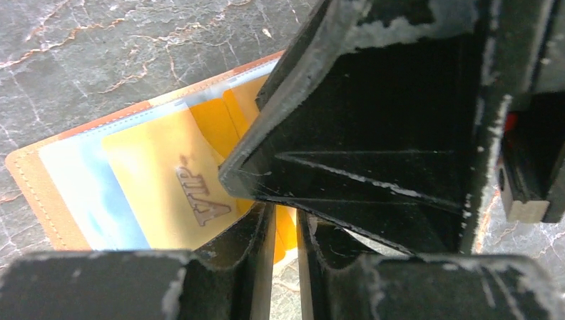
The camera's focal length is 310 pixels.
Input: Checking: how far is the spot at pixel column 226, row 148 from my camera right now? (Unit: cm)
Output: Somewhere near 14.3 cm.
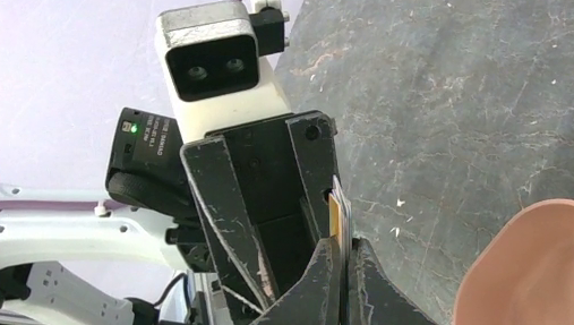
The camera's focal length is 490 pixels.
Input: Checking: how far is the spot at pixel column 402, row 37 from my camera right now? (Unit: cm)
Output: Somewhere near 47.6 cm.
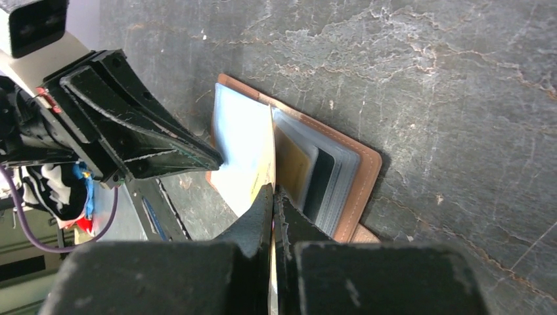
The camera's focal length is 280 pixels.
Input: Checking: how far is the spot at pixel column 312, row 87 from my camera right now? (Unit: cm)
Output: Somewhere near 16.9 cm.
